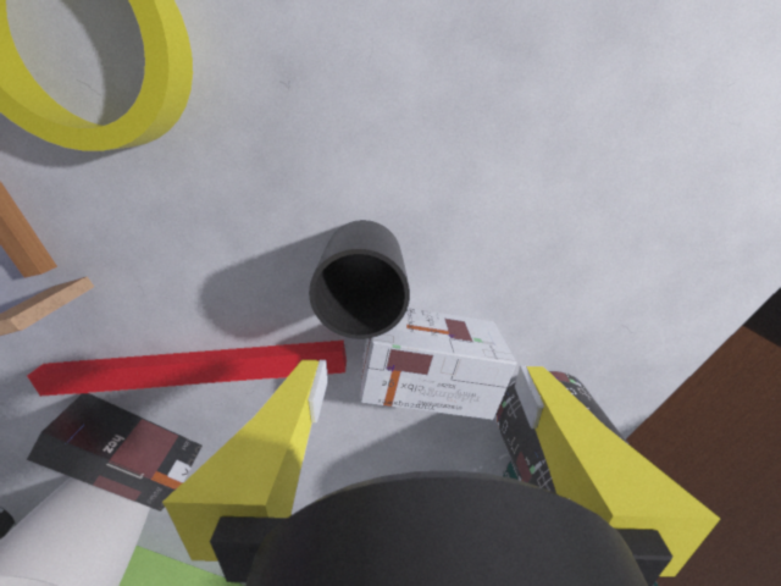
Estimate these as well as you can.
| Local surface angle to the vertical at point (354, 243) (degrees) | 0 |
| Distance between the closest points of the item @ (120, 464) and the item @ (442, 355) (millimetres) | 163 |
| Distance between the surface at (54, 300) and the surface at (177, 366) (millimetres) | 78 |
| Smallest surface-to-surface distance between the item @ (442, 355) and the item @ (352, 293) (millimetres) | 8 |
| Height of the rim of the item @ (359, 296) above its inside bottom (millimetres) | 53 |
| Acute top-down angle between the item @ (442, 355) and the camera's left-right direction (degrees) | 11 |
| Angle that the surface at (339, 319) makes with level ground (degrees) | 89 |
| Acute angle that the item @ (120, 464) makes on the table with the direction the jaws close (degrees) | 38 |
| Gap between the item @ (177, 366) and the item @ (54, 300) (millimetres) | 52 |
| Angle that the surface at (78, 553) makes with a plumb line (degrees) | 5 |
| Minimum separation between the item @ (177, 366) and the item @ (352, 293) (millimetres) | 41 |
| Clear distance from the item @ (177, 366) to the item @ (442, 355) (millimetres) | 13 |
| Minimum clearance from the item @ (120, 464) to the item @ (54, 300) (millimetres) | 82 |
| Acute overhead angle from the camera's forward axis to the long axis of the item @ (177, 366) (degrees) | 89 |
